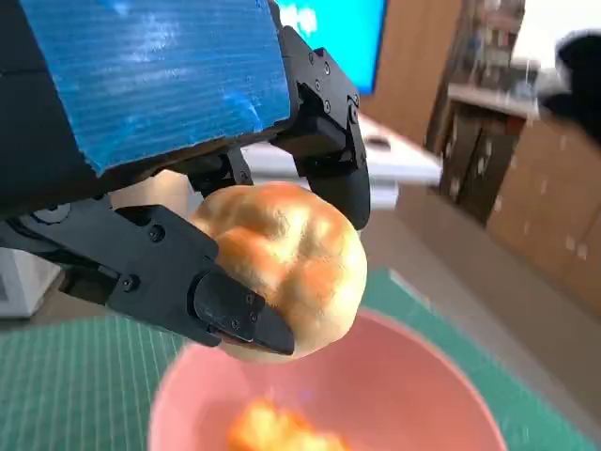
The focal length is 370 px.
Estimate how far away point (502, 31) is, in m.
2.126
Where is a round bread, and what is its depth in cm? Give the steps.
Pixel: (286, 244)
Endpoints: (265, 184), (306, 354)
Size in pixels = √((306 − 265)² + (354 − 184)²) = 175 px
True size ≈ 6.1 cm
Depth = focal length × true size / size in pixels = 370 × 6.1 / 175 = 12.9 cm
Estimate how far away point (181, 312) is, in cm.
8.5
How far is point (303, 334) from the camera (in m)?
0.122
